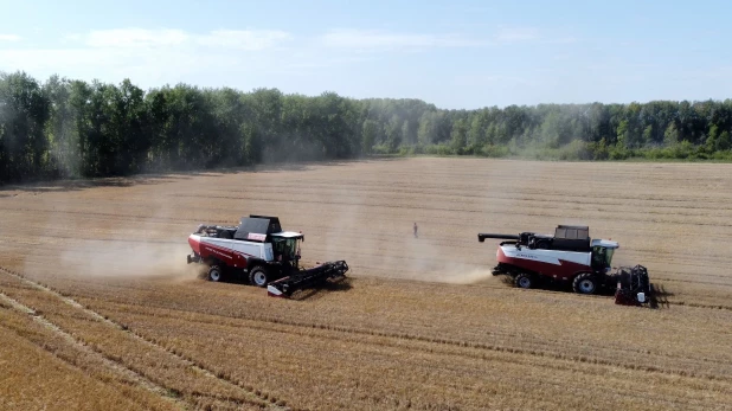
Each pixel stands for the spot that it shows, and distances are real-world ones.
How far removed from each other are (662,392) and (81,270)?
21.0m

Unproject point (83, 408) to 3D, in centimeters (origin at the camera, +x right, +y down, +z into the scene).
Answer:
(-548, 393, 1277)

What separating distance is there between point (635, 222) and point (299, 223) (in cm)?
2013

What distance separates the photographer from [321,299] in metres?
21.8

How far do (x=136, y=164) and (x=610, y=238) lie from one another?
5459 centimetres

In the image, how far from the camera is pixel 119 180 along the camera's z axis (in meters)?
63.4

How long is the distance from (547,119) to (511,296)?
48032mm

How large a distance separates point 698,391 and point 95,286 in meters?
18.7

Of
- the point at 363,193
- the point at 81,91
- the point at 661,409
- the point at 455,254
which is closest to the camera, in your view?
the point at 661,409

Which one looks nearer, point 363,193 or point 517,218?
point 517,218

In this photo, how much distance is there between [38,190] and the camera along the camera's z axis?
54.6m

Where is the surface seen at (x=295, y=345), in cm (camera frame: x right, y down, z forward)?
(-180, 356, 1677)

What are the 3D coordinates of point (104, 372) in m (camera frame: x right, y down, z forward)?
(-5.78, 3.70, 14.57)

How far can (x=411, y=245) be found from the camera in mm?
33000

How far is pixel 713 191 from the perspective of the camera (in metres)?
51.0

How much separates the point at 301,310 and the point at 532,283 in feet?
30.1

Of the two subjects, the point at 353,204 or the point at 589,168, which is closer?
the point at 353,204

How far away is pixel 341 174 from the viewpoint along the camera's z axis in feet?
232

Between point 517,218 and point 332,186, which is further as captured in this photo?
point 332,186

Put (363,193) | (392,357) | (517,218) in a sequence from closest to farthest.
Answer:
1. (392,357)
2. (517,218)
3. (363,193)

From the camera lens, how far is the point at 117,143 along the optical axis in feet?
229

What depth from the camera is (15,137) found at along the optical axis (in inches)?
2400

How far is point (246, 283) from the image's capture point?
24.5 meters
